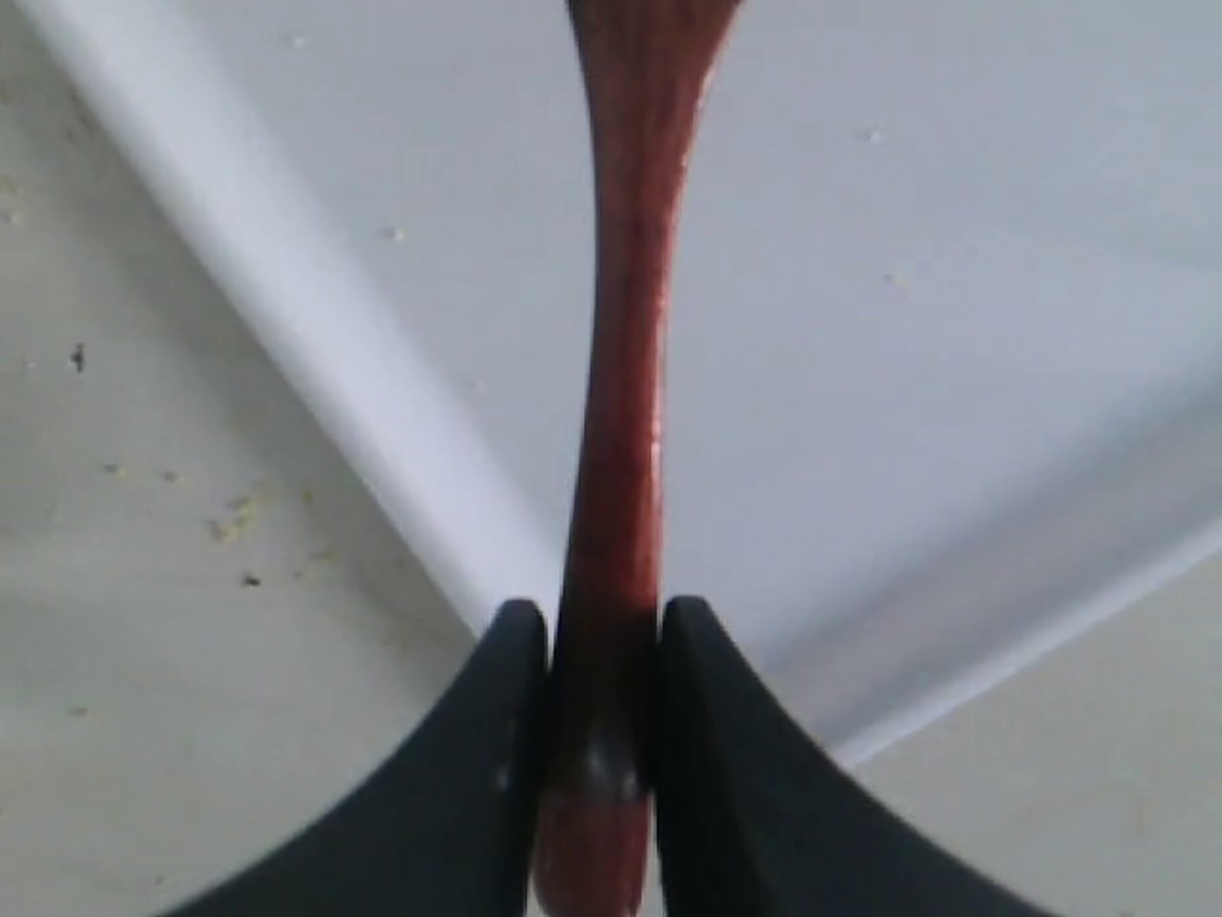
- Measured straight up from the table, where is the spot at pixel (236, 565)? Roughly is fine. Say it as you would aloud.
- Zero inches.
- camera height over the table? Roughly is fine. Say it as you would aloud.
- Six inches.
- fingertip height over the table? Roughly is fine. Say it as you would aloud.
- Two inches.
